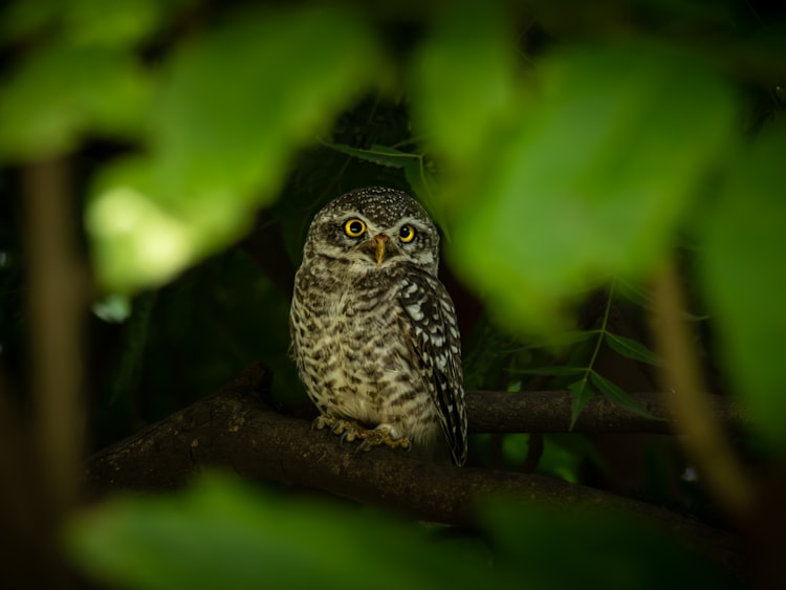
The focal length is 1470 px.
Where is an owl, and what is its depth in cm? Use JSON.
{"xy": [378, 326], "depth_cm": 93.0}
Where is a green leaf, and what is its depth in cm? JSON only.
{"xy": [590, 179], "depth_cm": 40.1}
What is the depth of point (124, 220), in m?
0.412
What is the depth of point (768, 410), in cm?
40.4
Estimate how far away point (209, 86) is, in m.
0.408
